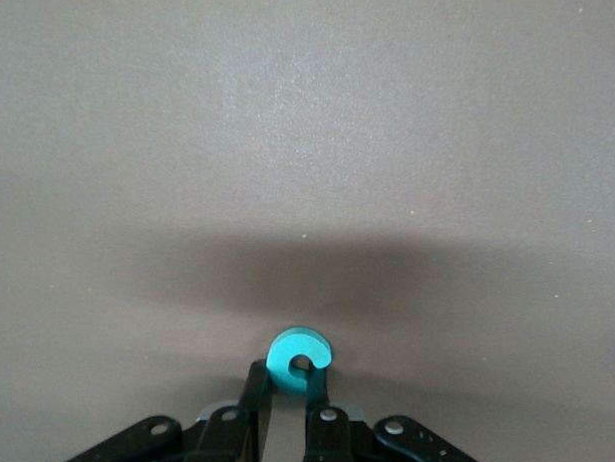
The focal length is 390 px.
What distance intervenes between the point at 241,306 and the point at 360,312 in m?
0.048

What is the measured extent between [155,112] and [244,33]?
1.77 inches

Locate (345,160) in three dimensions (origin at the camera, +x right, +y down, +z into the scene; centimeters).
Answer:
(1.5, -2.7, 14.9)

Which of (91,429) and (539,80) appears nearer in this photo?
(539,80)

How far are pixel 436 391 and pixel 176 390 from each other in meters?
0.108

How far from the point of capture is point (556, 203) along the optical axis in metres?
0.147

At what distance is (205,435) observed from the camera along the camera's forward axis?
106 mm

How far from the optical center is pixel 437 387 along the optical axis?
157mm

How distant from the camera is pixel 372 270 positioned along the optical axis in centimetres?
15.3

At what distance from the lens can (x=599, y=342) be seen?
153mm

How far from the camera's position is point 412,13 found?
14.2cm

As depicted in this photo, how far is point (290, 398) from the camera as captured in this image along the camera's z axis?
0.158m

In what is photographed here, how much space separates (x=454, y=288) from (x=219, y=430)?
10.0cm

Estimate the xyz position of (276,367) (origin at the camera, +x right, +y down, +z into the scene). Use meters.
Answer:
(-0.012, 0.053, 0.151)

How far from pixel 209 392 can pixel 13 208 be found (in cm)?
10.8

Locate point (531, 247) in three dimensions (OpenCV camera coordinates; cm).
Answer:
(8.7, 0.6, 14.9)

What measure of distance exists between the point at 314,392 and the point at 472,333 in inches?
2.69

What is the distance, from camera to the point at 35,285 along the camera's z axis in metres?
0.158

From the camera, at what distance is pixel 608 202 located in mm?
147
